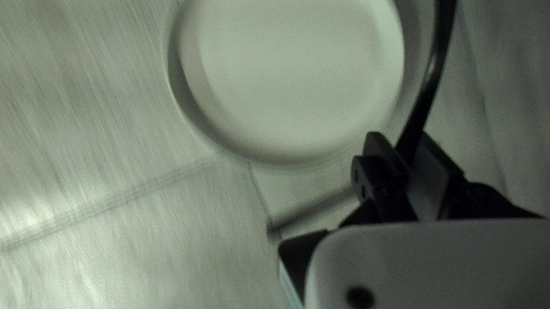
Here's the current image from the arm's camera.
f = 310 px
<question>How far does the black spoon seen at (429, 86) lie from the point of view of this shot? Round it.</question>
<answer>Its depth is about 0.14 metres.</answer>
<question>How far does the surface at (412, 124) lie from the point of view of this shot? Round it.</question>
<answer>Its depth is about 0.14 metres.</answer>
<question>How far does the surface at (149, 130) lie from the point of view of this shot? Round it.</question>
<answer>Its depth is about 0.32 metres.</answer>
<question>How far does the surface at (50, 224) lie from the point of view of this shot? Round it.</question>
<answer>Its depth is about 0.32 metres.</answer>
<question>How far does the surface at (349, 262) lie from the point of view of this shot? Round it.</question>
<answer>Its depth is about 0.07 metres.</answer>
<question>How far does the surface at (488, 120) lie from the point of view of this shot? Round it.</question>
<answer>Its depth is about 0.39 metres.</answer>
